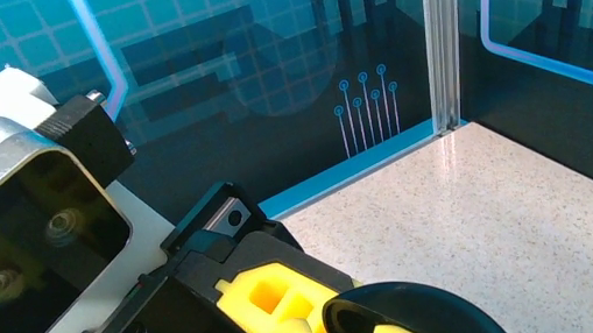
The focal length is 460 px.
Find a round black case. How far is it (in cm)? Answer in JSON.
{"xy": [433, 323], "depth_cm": 9.0}
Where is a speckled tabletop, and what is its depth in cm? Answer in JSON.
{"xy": [573, 235], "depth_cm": 57.5}
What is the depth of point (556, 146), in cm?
69.0
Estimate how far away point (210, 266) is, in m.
0.137
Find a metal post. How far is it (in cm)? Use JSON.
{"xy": [436, 2], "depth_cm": 74.1}
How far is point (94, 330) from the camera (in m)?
0.139
